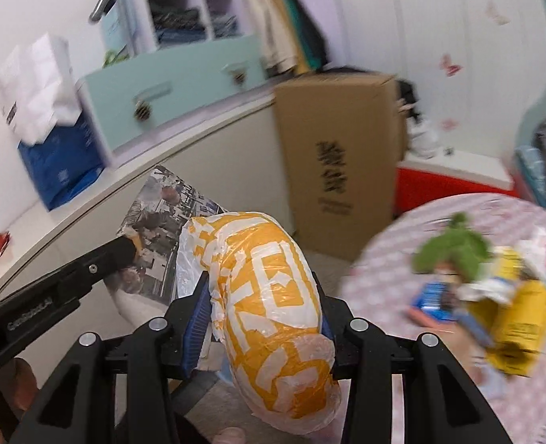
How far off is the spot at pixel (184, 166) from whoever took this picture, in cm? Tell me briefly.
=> I'd estimate 66.2 cm.
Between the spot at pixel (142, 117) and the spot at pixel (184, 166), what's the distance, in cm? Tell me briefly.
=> Close to 19.4 cm.
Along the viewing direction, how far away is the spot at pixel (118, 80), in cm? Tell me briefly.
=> Its depth is about 49.5 cm.
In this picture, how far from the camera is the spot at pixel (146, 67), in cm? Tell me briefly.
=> Maybe 54.5 cm.
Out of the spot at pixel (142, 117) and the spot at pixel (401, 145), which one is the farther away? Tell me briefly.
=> Probably the spot at pixel (401, 145).
